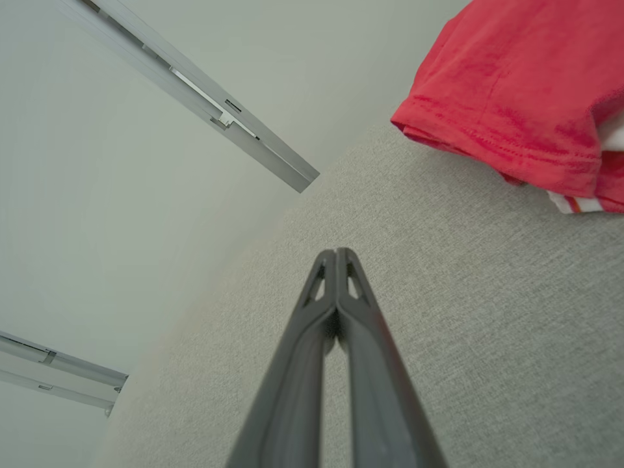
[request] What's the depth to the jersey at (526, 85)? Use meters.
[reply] Roughly 0.156 m from the viewpoint.
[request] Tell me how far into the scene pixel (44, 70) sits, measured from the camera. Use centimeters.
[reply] That's 60.6 cm.
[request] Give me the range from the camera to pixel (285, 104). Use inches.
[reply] The depth is 26.2 in.
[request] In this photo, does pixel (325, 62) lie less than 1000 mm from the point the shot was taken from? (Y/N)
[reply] Y
